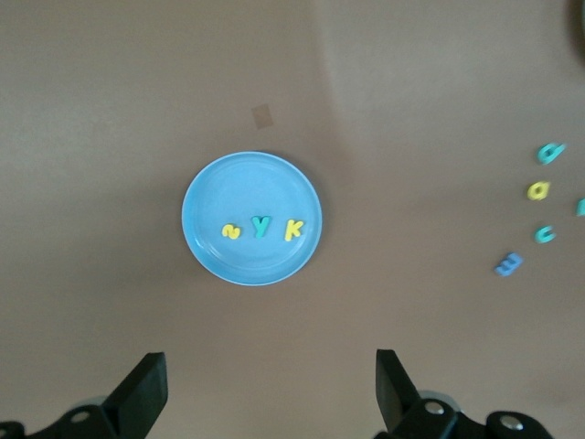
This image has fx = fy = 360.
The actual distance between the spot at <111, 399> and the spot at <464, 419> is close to 11.0 cm.
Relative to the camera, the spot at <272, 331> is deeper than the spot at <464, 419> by 47.7 cm.
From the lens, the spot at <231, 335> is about 58.1 cm away.
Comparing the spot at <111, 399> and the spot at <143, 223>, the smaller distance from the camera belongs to the spot at <111, 399>.
